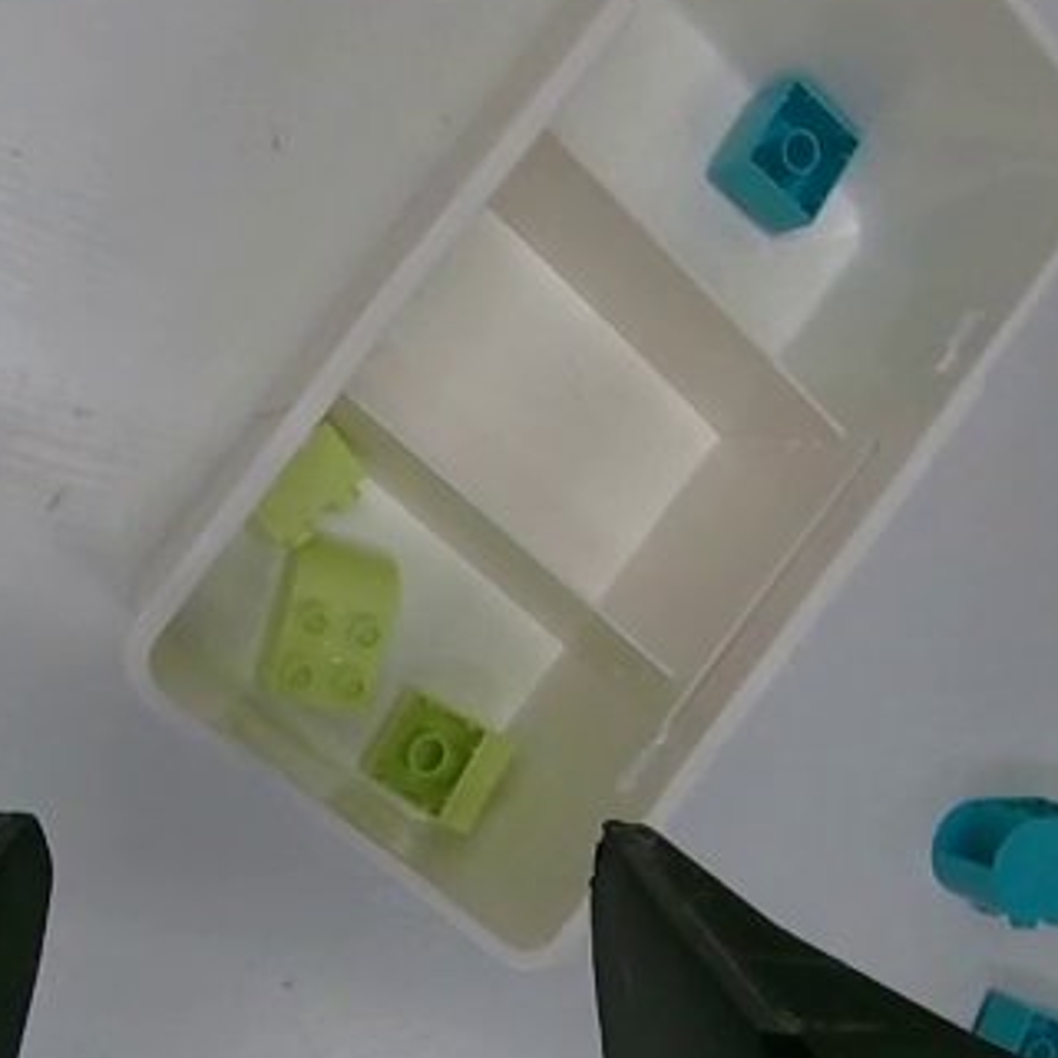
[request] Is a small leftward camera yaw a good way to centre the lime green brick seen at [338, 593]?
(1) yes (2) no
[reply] 1
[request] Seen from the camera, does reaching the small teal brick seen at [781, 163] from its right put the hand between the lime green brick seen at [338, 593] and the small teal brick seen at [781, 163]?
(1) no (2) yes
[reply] 1
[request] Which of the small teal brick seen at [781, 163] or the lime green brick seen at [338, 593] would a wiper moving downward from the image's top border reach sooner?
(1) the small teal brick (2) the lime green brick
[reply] 1
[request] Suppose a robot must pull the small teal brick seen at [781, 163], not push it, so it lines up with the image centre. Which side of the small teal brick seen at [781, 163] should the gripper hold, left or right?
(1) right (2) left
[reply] 2
